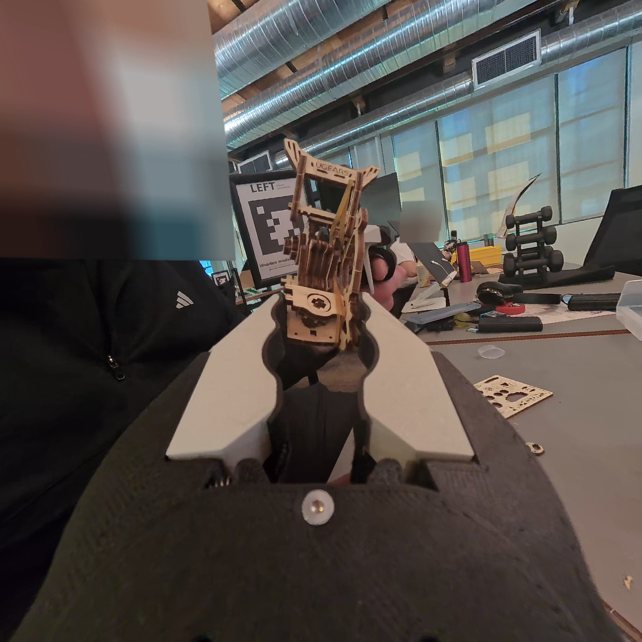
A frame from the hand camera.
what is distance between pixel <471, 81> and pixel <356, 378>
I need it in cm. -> around 406 cm
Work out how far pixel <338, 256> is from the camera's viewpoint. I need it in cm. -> around 14 cm
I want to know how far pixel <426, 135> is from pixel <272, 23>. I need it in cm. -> around 314 cm
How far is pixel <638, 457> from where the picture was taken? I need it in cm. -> around 28 cm
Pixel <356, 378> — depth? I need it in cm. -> around 220 cm
